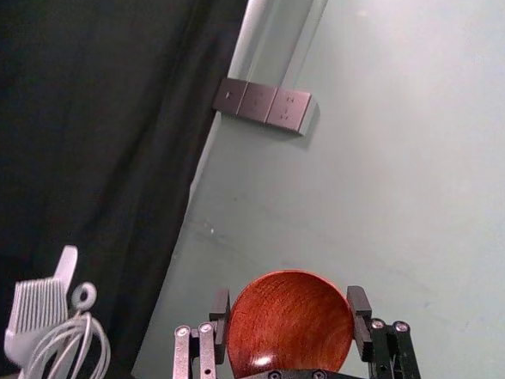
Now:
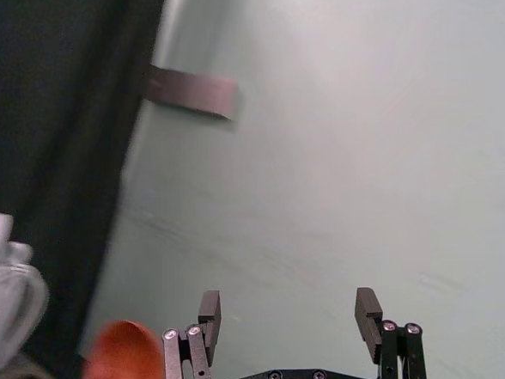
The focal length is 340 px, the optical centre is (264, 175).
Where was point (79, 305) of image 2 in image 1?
[140, 317]
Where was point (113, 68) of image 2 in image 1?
[185, 79]
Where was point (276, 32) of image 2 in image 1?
[358, 40]
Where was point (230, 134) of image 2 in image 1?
[302, 150]
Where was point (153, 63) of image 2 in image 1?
[227, 74]
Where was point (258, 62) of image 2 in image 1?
[337, 73]
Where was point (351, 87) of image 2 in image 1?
[448, 101]
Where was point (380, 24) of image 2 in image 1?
[488, 28]
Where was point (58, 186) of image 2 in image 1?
[127, 196]
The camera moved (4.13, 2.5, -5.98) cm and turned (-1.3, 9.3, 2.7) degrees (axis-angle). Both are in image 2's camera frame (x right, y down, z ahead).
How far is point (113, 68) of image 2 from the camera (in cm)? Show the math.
In image 1: (185, 79)
Lens distortion: small
Without the rotation = (185, 79) rotated by (1.3, -9.3, -2.7) degrees = (118, 71)
Parallax in x = 118 − 113 = 5 px, too small to triangulate
Depth ≈ 84.4 cm
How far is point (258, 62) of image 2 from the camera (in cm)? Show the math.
In image 1: (337, 73)
Lens distortion: small
Without the rotation = (337, 73) rotated by (1.3, -9.3, -2.7) degrees = (276, 65)
Parallax in x = 276 − 258 = 18 px
Pixels from centre = 276 − 264 = 12 px
Depth = (focal length × move right − pixels from centre × move ahead) ÷ parallax = (340 × 4.13 − 12 × (-5.98)) ÷ 18 = (1404.2 − (-71.76)) ÷ 18 = 1475.96 ÷ 18 = 82.0 cm
